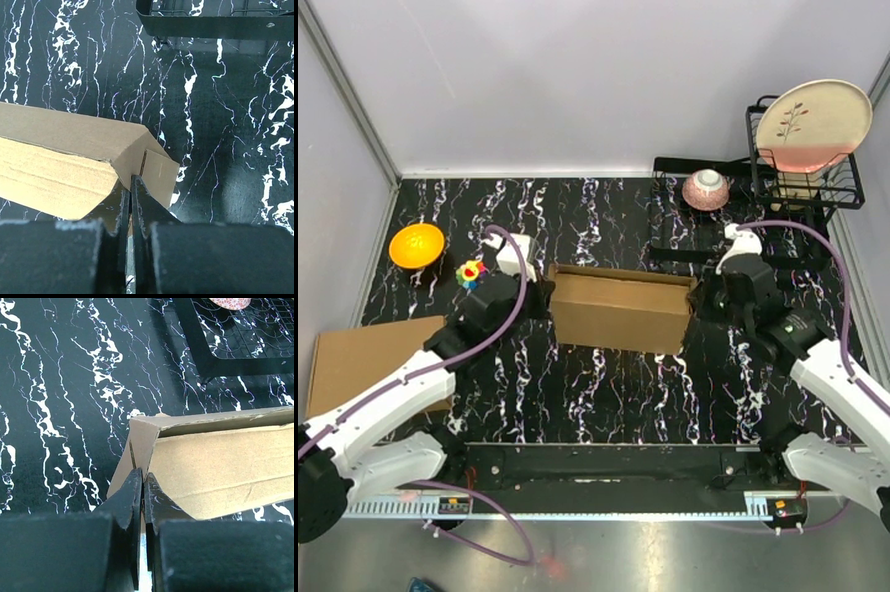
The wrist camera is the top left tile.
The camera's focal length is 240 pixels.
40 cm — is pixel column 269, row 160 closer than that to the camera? Yes.
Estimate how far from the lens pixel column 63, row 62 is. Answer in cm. I'd say 39.0 cm.
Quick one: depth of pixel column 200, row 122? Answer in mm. Estimated at 327 mm.
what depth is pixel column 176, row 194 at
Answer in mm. Its depth is about 326 mm.
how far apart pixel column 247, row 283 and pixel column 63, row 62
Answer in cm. 42.1 cm
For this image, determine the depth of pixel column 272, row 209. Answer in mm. 296 mm or so.
